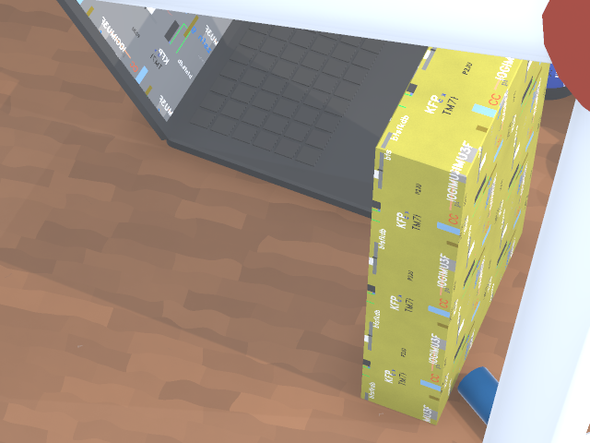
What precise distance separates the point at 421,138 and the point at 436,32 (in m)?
0.38

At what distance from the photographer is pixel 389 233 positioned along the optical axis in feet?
3.97

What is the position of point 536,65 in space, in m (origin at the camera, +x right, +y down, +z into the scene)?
(0.162, -0.104, 1.256)

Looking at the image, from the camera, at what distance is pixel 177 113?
1525 millimetres

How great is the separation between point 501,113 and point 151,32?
0.41 metres

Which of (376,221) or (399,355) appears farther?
(399,355)

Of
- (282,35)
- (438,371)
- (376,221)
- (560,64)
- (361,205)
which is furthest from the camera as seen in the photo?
(282,35)

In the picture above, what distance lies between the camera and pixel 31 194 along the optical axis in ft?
4.90

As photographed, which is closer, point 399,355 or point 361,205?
point 399,355

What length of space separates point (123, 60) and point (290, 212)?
179 mm

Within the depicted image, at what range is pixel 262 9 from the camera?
2.728 feet

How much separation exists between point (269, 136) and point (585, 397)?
2.076 feet

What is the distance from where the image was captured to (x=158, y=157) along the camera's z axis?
1518 millimetres

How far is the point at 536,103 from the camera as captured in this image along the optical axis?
1.32 m

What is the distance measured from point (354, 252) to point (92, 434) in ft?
0.83

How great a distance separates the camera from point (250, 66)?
1562 millimetres

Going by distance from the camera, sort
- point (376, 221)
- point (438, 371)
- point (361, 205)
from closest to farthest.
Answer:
point (376, 221)
point (438, 371)
point (361, 205)

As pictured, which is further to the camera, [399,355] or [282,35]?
[282,35]

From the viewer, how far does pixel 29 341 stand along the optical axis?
1409 mm

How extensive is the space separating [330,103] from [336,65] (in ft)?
0.14

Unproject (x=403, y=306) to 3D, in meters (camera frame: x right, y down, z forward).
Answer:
(0.073, 0.058, 1.267)

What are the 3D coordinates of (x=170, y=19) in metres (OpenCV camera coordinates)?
(-0.102, -0.164, 1.524)

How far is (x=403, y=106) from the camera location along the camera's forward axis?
116.8cm
